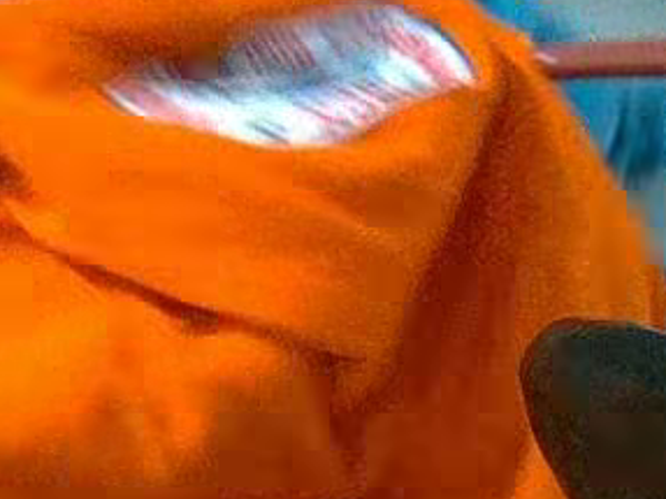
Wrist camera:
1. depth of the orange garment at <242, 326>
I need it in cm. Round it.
about 18 centimeters
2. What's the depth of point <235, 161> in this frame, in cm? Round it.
about 18 centimeters
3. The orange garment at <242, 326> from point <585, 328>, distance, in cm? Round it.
about 9 centimeters
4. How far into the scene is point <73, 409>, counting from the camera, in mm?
about 158 millimeters
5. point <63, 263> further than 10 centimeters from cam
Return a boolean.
true
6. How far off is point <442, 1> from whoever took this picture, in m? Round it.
about 0.24 meters
